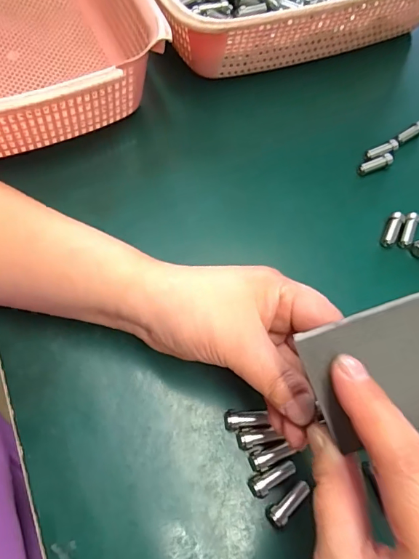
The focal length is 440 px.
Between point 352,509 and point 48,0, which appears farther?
point 48,0

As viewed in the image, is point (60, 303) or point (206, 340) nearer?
point (206, 340)

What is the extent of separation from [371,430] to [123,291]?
13.3 cm

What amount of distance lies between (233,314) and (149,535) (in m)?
0.128

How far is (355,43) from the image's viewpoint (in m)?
0.403

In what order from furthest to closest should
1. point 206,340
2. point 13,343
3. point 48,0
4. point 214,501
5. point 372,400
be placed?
point 48,0, point 13,343, point 214,501, point 206,340, point 372,400

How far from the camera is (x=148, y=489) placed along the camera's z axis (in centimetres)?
24.7

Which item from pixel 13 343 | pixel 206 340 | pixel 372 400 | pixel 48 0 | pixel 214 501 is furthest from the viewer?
pixel 48 0

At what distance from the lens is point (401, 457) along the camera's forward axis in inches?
6.10

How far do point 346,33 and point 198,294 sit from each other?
0.296m

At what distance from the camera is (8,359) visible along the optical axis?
272 millimetres

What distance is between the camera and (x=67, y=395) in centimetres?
26.3

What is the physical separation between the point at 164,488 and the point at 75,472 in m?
0.051

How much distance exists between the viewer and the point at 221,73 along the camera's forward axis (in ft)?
1.239

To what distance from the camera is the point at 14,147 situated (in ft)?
1.037

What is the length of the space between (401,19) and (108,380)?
0.398 metres

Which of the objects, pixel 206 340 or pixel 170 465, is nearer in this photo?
pixel 206 340

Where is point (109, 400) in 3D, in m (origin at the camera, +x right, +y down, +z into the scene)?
(-0.062, 0.074, 0.265)

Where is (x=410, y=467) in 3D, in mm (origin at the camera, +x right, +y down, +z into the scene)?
(66, 62, 153)

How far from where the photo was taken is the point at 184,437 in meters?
0.261

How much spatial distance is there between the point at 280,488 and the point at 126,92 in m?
0.289

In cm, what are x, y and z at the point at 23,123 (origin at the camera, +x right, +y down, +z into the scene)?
(-13.2, -11.1, 29.7)

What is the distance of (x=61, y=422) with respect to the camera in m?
0.256
